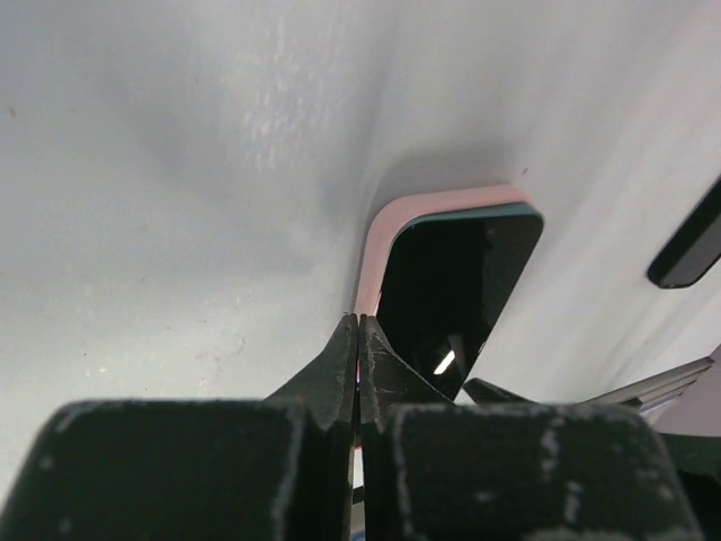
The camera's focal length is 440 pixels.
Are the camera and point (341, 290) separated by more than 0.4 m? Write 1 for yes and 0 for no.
0
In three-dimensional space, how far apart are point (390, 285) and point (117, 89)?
0.102 m
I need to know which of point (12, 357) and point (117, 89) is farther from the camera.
point (12, 357)
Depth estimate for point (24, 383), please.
0.128 m
